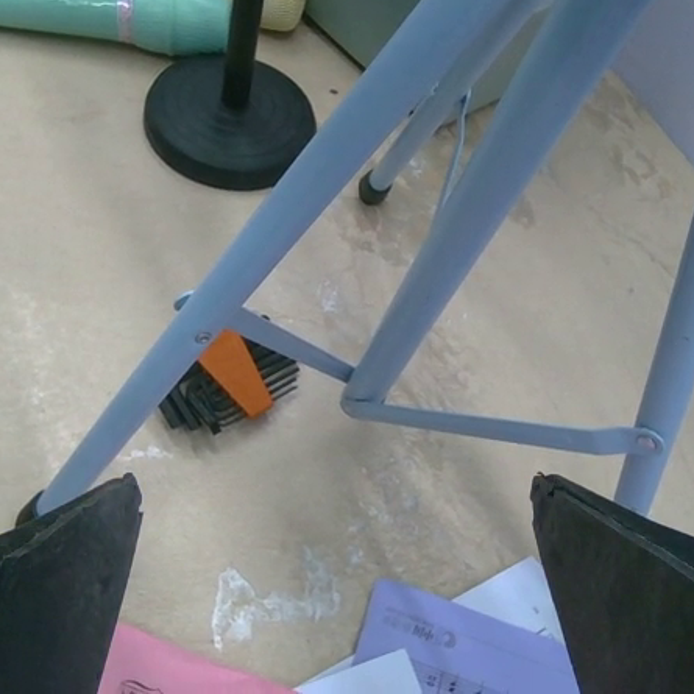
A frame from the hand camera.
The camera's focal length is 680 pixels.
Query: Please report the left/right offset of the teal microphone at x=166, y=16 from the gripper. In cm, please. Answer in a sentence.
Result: The left/right displacement of the teal microphone at x=166, y=16 relative to the tool tip is 10.8 cm to the left.
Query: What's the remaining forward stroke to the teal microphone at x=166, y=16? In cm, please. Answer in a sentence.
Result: The approach-axis offset between the TCP and the teal microphone at x=166, y=16 is 36.9 cm.
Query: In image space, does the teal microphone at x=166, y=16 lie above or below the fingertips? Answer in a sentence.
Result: In the photo, the teal microphone at x=166, y=16 is above the fingertips.
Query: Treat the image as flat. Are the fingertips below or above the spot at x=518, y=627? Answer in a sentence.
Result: In the image, the fingertips are above the spot at x=518, y=627.
